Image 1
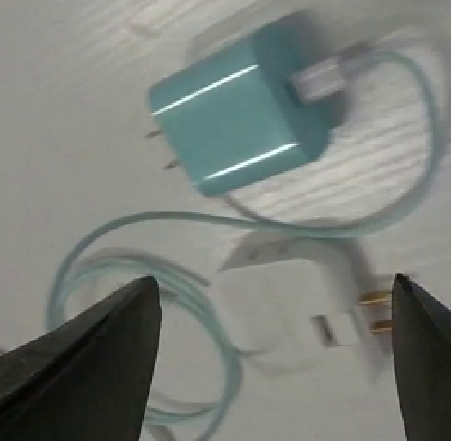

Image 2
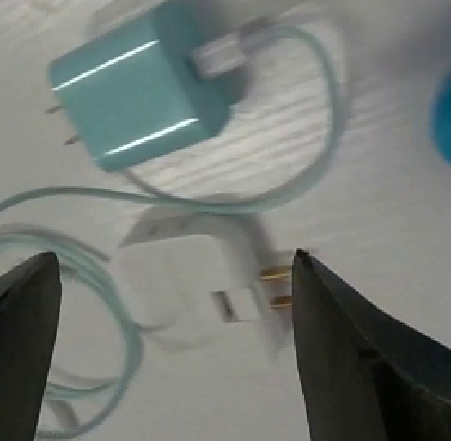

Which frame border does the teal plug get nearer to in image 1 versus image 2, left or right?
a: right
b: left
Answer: a: right
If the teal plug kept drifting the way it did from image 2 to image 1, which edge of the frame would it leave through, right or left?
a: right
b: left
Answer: a: right
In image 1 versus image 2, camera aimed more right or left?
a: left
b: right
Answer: a: left
